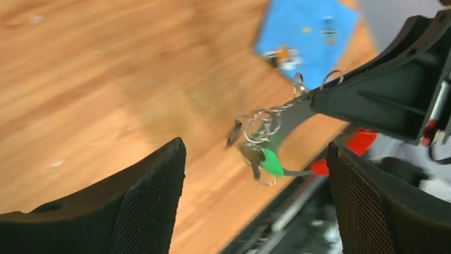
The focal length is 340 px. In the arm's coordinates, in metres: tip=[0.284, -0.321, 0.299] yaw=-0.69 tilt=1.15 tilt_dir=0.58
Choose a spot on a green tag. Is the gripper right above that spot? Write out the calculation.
Green tag: pixel (271, 164)
Going straight down, the gripper lands at: (116, 152)
Gap right in the picture ~ 0.093 m
Gap up in the picture ~ -0.009 m
Picture right, in the arm's axes = (cos(yaw), sin(yaw)) = (cos(-0.69), sin(-0.69)) = (0.771, -0.637)
Picture up, in the arm's axes = (-sin(yaw), cos(yaw)) = (0.637, 0.771)
Move = gap right * picture right + gap up * picture up = 0.093 * (0.771, -0.637) + (-0.009) * (0.637, 0.771) = (0.066, -0.066) m
New position = tip + move = (0.284, -0.321) + (0.066, -0.066) = (0.350, -0.387) m
Length of the move = sqrt(0.066**2 + (-0.066)**2) = 0.093 m
Lined up (within 0.02 m)? 0.093 >= 0.02, so no
